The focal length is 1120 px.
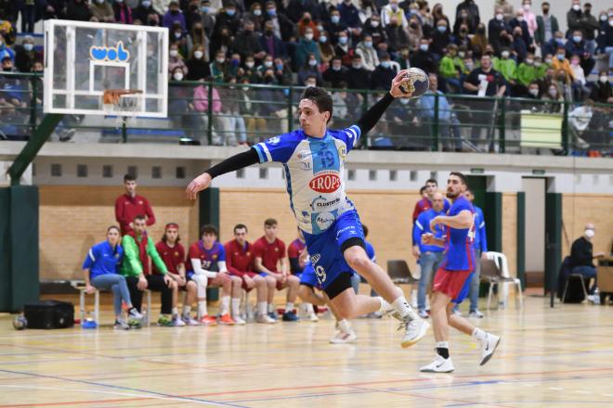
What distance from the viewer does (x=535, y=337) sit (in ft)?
53.7

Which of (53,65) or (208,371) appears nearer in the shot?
(208,371)

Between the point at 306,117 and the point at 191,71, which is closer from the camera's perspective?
the point at 306,117

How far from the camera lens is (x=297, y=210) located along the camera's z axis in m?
9.95

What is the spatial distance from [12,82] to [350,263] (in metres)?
12.4

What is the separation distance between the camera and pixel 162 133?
2170 centimetres

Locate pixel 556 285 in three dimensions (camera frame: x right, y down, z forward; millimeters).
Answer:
(6035, 1959, 26969)

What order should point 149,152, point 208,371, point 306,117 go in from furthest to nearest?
point 149,152 → point 208,371 → point 306,117

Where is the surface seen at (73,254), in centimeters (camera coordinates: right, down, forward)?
(-449, 98, 2159)

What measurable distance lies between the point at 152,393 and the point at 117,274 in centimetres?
794

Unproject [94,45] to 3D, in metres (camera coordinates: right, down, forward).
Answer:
(-3.42, -2.55, 18.00)

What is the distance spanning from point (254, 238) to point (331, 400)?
44.5 ft

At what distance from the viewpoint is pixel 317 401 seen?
9477mm

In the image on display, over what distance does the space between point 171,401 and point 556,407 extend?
3.19m

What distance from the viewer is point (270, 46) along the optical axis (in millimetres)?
24734

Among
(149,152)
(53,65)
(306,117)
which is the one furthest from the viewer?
(149,152)

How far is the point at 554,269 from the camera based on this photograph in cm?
2391

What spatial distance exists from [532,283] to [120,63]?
16.2m

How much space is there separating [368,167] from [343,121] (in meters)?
1.52

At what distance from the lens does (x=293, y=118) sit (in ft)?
75.4

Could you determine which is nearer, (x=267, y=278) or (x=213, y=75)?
(x=267, y=278)

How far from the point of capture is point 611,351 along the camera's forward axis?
1426 cm

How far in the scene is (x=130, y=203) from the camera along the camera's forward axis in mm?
20672
